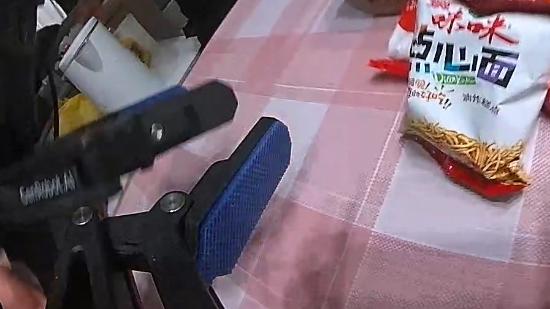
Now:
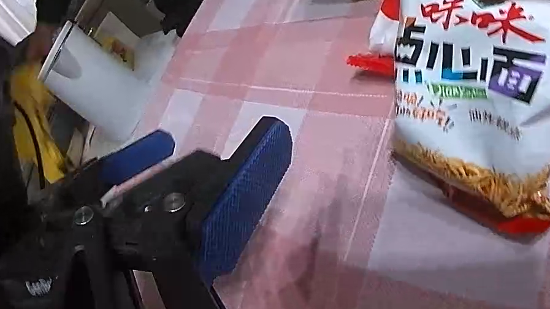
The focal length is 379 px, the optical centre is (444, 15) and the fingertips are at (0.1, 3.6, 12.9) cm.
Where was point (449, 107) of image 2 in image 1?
[448, 91]
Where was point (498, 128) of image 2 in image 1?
[483, 106]
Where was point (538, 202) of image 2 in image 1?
[513, 170]
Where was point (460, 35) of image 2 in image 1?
[459, 38]
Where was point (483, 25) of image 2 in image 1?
[475, 31]
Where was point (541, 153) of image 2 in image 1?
[516, 128]
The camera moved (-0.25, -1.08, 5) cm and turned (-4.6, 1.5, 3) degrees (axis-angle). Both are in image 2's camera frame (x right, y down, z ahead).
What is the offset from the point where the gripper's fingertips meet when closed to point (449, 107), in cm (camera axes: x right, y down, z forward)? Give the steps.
Match in image 1: (448, 91)
Lens distortion: small
With the camera's turn undone = (448, 91) rotated by (4.6, -1.5, -3) degrees = (441, 60)
Disparity in y = 60 - 107 = -47 px
Pixels from centre = 60 - 15 = 45 px
Depth = (focal length · move down - pixels from centre · move ahead) / disparity = (379 · (-1.08) - 45 · 5) / (-47) = (-409.32 - 225) / (-47) = -634.32 / (-47) = 13.5 cm
Right of the camera = (x - centre x) · depth / focal length = (449 - 444) · 13.5 / 379 = 0.2 cm
Down from the camera = (y - centre y) · depth / focal length = (107 - 15) · 13.5 / 379 = 3.3 cm
Offset = (right, down, depth) - fingertips = (0.2, 3.3, 13.5) - (0.1, 3.6, 12.9) = (0.1, -0.3, 0.6) cm
Between the fingers? maybe
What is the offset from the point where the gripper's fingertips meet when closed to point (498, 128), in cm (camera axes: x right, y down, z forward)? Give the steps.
Match in image 1: (483, 106)
Lens distortion: small
With the camera's turn undone = (483, 106) rotated by (4.6, -1.5, -3) degrees = (476, 72)
Disparity in y = 72 - 128 = -56 px
Pixels from centre = 72 - 15 = 57 px
Depth = (focal length · move down - pixels from centre · move ahead) / disparity = (379 · (-1.08) - 57 · 5) / (-56) = (-409.32 - 285) / (-56) = -694.32 / (-56) = 12.4 cm
Right of the camera ≈ 1.8 cm
Down from the camera ≈ 3.9 cm
Offset = (right, down, depth) - fingertips = (1.8, 3.9, 12.4) - (0.1, 3.6, 12.9) = (1.7, 0.3, -0.5) cm
Between the fingers? yes
